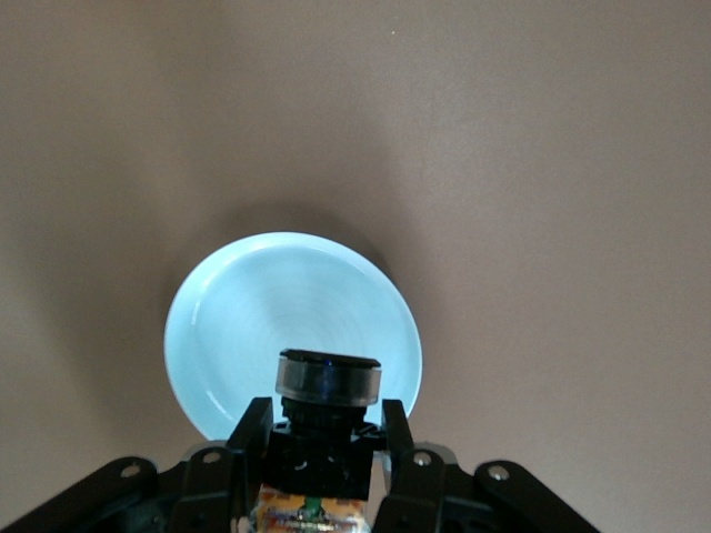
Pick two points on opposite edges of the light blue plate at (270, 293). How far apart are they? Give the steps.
Physical size ≈ 17.9 cm
Edge pixels: (164, 347), (410, 313)
Apparent size = √((410 - 164)² + (347 - 313)²) = 248 px
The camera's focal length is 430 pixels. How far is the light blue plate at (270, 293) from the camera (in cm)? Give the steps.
Depth = focal length · physical size / apparent size = 430 · 17.9 / 248 = 31.0 cm
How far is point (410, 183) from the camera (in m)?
0.288
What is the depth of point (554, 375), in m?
0.310
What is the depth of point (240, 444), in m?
0.125
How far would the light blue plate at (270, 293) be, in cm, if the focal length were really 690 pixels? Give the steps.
Depth = focal length · physical size / apparent size = 690 · 17.9 / 248 = 49.8 cm
